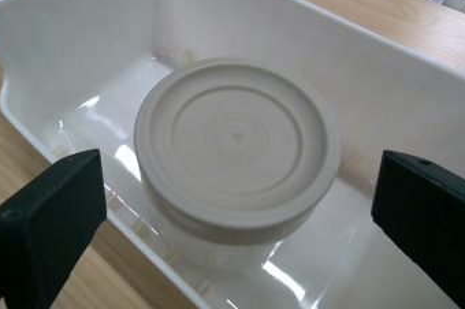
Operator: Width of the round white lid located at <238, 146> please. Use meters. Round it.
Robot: 0.07 m
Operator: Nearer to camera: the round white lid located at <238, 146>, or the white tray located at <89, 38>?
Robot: the round white lid
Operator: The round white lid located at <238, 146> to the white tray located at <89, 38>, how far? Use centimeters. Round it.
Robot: 15 cm
